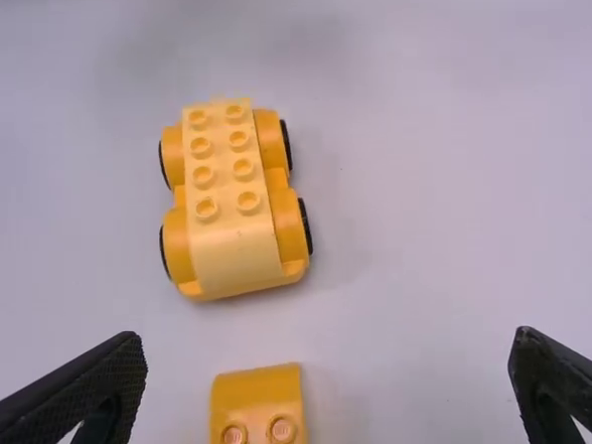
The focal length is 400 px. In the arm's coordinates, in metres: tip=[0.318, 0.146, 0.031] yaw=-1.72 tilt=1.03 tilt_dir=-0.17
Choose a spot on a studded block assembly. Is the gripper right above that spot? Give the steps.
Studded block assembly: pixel (234, 237)
Spot straight below the gripper: (322, 394)
Offset right in the picture ≈ -0.034 m
Offset up in the picture ≈ 0.049 m
Picture right, in the arm's axes = (cos(yaw), sin(yaw)) = (cos(-1.72), sin(-1.72)) = (-0.149, -0.989)
Picture up, in the arm's axes = (-sin(yaw), cos(yaw)) = (0.989, -0.149)
Move = offset right * picture right + offset up * picture up = -0.034 * (-0.149, -0.989) + 0.049 * (0.989, -0.149) = (0.054, 0.026) m
New position = tip + move = (0.318, 0.146) + (0.054, 0.026) = (0.372, 0.172) m
Distance to move = sqrt(0.054^2 + 0.026^2) = 0.060 m
Lined up (within 0.02 m)? 0.060 >= 0.02, so no
